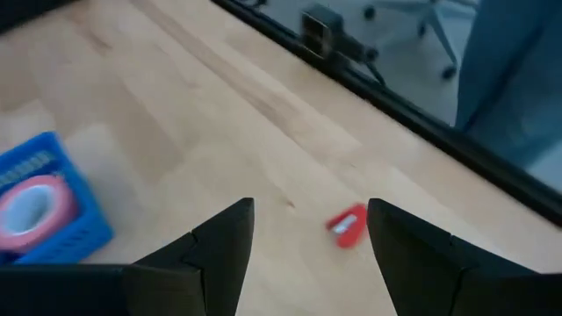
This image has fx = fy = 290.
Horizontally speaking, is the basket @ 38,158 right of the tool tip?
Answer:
No.
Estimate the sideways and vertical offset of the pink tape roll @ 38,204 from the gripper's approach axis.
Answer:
Left by 22.0 cm and down by 6.2 cm.
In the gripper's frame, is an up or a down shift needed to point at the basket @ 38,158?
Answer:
Down.
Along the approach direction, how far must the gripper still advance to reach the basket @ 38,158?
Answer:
15.2 cm.
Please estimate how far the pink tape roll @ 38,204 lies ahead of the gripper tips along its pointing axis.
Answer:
11.5 cm.
